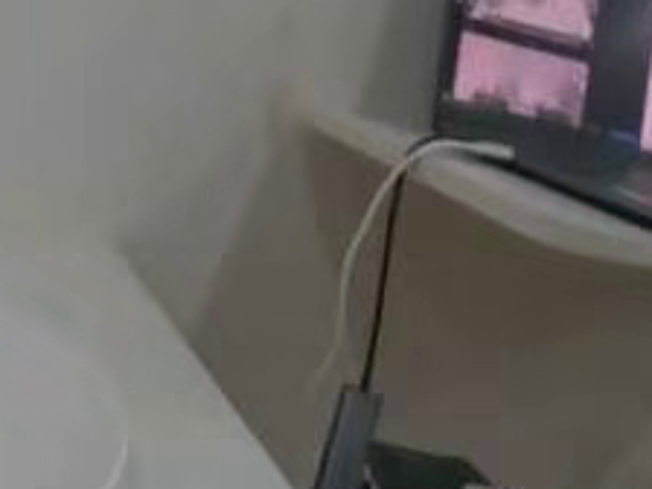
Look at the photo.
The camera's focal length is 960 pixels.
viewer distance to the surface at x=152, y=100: 80.6 centimeters.
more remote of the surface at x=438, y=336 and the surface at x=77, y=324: The surface at x=438, y=336.
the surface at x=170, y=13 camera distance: 79.2 centimeters.
